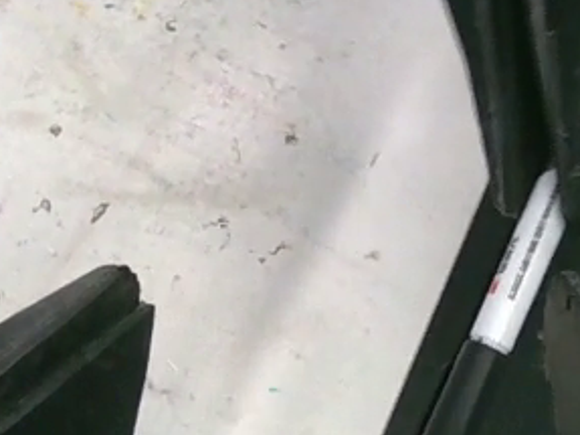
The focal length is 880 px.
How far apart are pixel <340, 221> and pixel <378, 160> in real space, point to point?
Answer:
39 mm
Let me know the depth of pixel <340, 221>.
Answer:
Maybe 416 mm.
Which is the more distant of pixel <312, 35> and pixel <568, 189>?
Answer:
Pixel <312, 35> sits farther back.
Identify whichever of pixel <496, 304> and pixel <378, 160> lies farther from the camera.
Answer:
Pixel <378, 160> is the more distant one.
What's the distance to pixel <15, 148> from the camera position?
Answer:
Roughly 405 mm from the viewpoint.
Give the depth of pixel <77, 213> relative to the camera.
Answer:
It's 399 mm away.
